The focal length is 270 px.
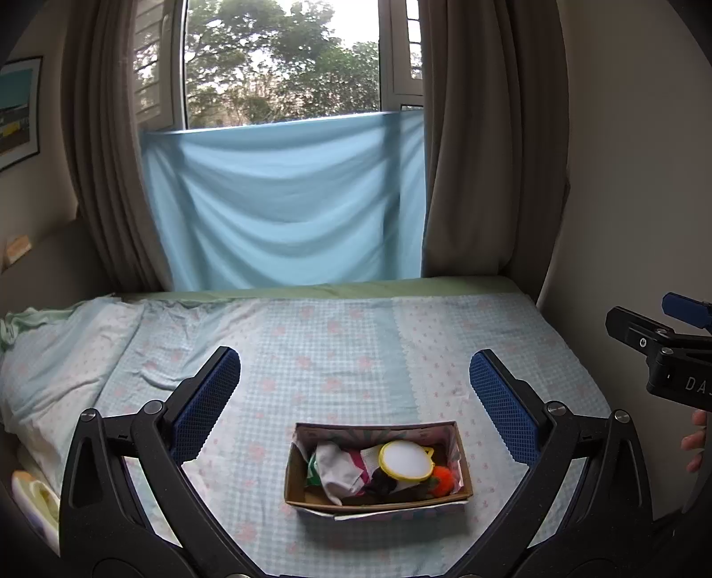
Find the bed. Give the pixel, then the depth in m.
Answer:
(338,337), 0.798 m

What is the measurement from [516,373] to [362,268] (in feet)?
2.69

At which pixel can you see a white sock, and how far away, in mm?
(338, 471), 416 mm

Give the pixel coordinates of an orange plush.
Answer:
(444, 479)

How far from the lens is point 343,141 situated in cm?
97.5

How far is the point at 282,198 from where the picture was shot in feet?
3.52

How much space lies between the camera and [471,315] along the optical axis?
0.84 m

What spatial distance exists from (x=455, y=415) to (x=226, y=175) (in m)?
1.17

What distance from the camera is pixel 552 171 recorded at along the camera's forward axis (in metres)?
0.79

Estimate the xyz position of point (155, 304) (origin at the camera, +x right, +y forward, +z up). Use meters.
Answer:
(-0.839, 0.915, -0.136)

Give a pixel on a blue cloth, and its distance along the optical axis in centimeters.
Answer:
(284, 204), 108.7 centimeters

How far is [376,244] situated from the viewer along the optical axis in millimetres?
1210

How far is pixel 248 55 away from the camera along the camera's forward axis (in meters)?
0.78

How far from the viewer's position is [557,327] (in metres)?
0.90

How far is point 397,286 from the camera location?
1.00 m

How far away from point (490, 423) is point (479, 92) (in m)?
0.96

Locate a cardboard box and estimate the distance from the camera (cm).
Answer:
[378,500], 37.7 cm

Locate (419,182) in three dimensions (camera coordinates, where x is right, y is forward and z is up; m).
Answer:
(0.264, 1.077, 0.375)

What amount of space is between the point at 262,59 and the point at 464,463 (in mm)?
1387

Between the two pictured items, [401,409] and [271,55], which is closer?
[401,409]

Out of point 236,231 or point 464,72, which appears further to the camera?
point 236,231
